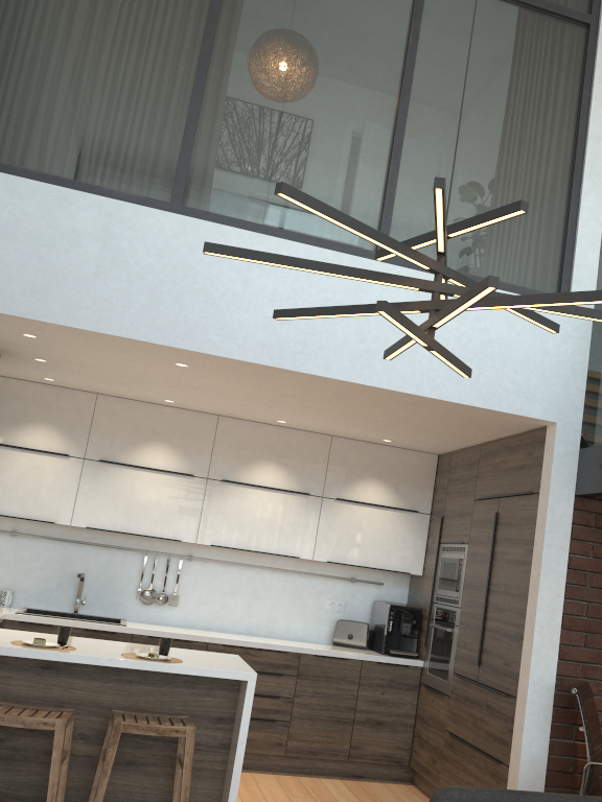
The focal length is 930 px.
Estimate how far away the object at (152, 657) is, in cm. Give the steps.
Opposite edges: (136, 655), (173, 659)
Actual span ≈ 18.7 cm
Span in pixels = √((173 − 136)² + (659 − 655)²) = 37 px
Depth = focal length × actual span / span in pixels = 930 × 18.7 / 37 = 470.0 cm
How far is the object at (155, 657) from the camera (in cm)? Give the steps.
Opposite edges: (121, 653), (182, 661)
Actual span ≈ 30.7 cm
Span in pixels = √((182 − 121)² + (661 − 653)²) = 62 px
Depth = focal length × actual span / span in pixels = 930 × 30.7 / 62 = 460.5 cm
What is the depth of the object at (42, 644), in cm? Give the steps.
Opposite edges: (20, 644), (63, 646)
Actual span ≈ 21.0 cm
Span in pixels = √((63 − 20)² + (646 − 644)²) = 43 px
Depth = focal length × actual span / span in pixels = 930 × 21.0 / 43 = 454.2 cm
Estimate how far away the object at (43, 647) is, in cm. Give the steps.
Opposite edges: (11, 643), (74, 650)
Actual span ≈ 31.2 cm
Span in pixels = √((74 − 11)² + (650 − 643)²) = 63 px
Depth = focal length × actual span / span in pixels = 930 × 31.2 / 63 = 460.6 cm
